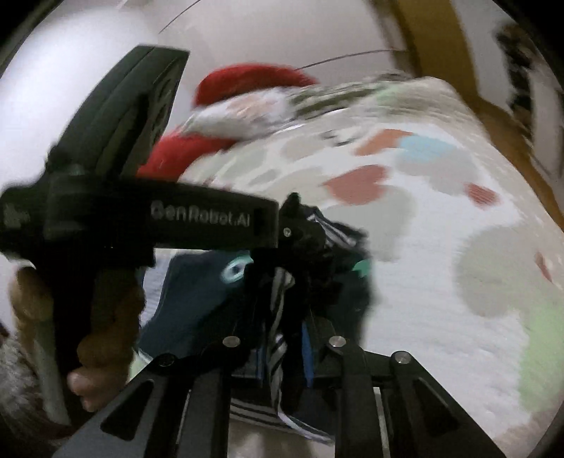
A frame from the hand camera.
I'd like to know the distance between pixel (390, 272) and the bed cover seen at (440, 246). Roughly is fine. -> About 6 centimetres apart.
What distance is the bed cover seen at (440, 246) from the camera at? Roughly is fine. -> The bed cover seen at (440, 246) sits about 16 centimetres away.
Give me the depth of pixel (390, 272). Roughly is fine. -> Its depth is about 17 centimetres.
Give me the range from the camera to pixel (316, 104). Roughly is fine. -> Close to 59 centimetres.
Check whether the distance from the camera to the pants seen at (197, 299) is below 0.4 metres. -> Yes
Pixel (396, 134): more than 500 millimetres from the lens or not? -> No
